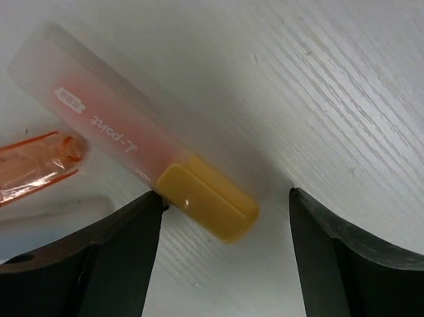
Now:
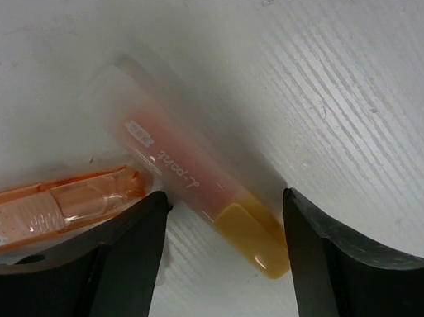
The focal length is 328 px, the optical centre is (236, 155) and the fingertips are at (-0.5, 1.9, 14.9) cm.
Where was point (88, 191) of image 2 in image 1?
[21, 160]
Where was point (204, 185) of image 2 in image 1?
[143, 148]
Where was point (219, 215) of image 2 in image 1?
[160, 178]
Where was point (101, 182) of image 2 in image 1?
[33, 149]
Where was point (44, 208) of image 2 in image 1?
out of view
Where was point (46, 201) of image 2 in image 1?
out of view
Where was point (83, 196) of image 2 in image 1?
[16, 166]
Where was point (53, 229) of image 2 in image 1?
out of view
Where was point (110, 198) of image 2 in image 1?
[45, 166]
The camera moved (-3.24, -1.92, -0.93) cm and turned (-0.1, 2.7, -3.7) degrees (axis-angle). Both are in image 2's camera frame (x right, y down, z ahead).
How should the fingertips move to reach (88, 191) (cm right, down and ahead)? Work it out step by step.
Match in image 1: (21, 160)
Lens distortion: small
With the camera's turn undone = (21, 160) rotated by (0.1, -2.7, 3.7) degrees = (-2, 145)
Parallax in x = -2 - 88 = -90 px
Pixels from centre = -2 - 236 = -238 px
Depth = (focal length · move right - pixels from centre · move ahead) / parallax = (328 · (-3.24) - (-238) · (-0.93)) / (-90) = (-1062.72 - 221.34) / (-90) = -1284.06 / (-90) = 14.3 cm
Right of the camera = (x - centre x) · depth / focal length = (88 - 236) · 14.3 / 328 = -6.5 cm
Down from the camera = (y - centre y) · depth / focal length = (191 - 155) · 14.3 / 328 = 1.6 cm
Offset = (right, down, depth) - fingertips = (-6.5, 1.6, 14.3) - (-0.5, 1.9, 14.9) = (-6.0, -0.3, -0.6) cm
If I closed now, would that point be between the fingertips? no
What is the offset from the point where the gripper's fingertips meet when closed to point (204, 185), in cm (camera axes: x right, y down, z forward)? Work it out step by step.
Match in image 1: (143, 148)
Lens distortion: small
With the camera's turn undone = (143, 148) rotated by (0.1, -2.7, 3.7) degrees = (127, 141)
Parallax in x = 127 - 204 = -77 px
Pixels from centre = 127 - 236 = -109 px
Depth = (focal length · move right - pixels from centre · move ahead) / parallax = (328 · (-3.24) - (-109) · (-0.93)) / (-77) = (-1062.72 - 101.37) / (-77) = -1164.09 / (-77) = 15.1 cm
Right of the camera = (x - centre x) · depth / focal length = (204 - 236) · 15.1 / 328 = -1.5 cm
Down from the camera = (y - centre y) · depth / focal length = (185 - 155) · 15.1 / 328 = 1.4 cm
Offset = (right, down, depth) - fingertips = (-1.5, 1.4, 15.1) - (-0.5, 1.9, 14.9) = (-1.0, -0.5, 0.2) cm
If I closed now, would that point be between the fingertips? maybe
